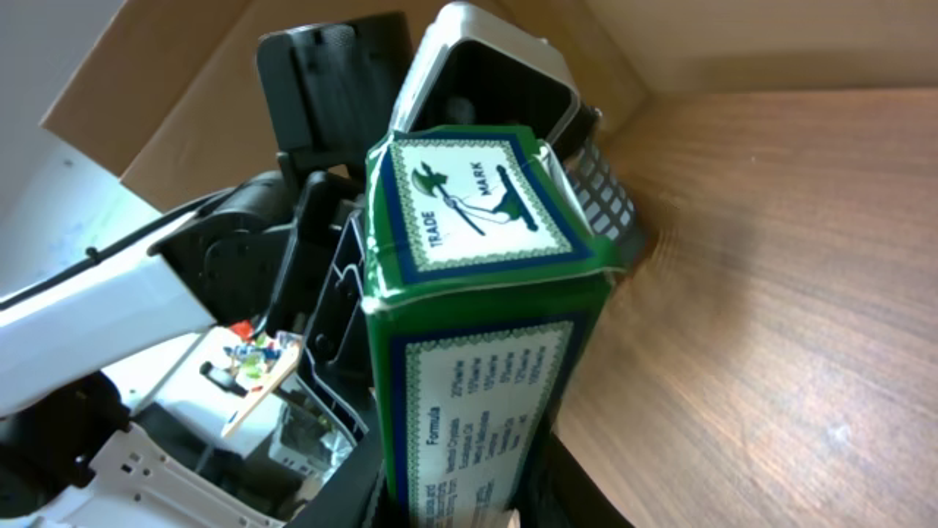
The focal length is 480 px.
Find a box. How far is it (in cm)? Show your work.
Position in the image: (490, 266)
Endpoints: (368, 326), (592, 326)
Span in the image = 592 - 368 = 224 px
Actual span ~ 2.5 cm
Depth = focal length * actual span / span in the image = 480 * 2.5 / 224 = 5.4 cm
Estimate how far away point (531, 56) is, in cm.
13.6
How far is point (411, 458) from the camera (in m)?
0.063
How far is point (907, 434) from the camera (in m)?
0.301
